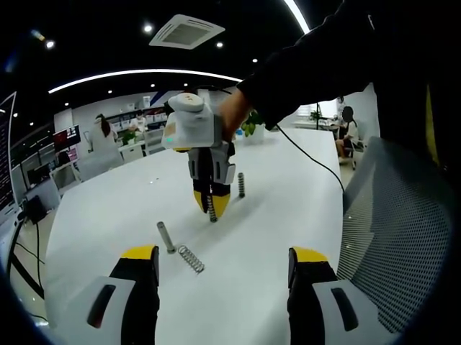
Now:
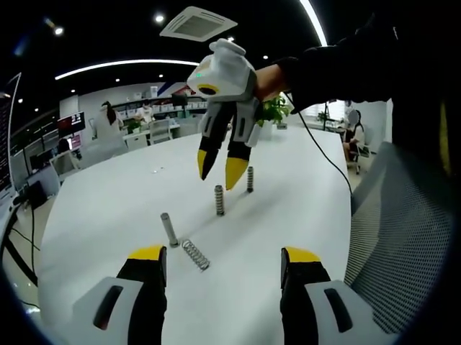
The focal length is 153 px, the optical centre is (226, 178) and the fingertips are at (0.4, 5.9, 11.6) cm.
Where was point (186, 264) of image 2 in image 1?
[182, 268]
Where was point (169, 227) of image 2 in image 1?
[165, 235]
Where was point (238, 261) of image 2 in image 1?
[232, 264]
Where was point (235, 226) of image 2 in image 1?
[229, 231]
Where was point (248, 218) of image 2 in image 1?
[241, 222]
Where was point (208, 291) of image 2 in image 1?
[203, 292]
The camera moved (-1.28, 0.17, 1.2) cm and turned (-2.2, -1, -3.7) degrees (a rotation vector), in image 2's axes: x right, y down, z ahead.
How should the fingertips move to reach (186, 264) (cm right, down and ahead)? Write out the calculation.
Match in image 1: (182, 268)
Lens distortion: too large to triangulate
Depth: about 17.6 cm
Right of the camera: about -5.3 cm
Down from the camera: about 11.5 cm
Offset = (right, down, depth) - fingertips = (-5.3, 11.5, 17.6) - (0.4, 5.9, 11.6) = (-5.7, 5.6, 6.0) cm
Would the fingertips close on that exact spot? no
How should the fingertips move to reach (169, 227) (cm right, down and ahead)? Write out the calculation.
Match in image 1: (165, 235)
Lens distortion: too large to triangulate
Depth: about 19.0 cm
Right of the camera: about -7.7 cm
Down from the camera: about 6.7 cm
Offset = (right, down, depth) - fingertips = (-7.7, 6.7, 19.0) - (0.4, 5.9, 11.6) = (-8.1, 0.8, 7.4) cm
Would the fingertips close on that exact spot? no
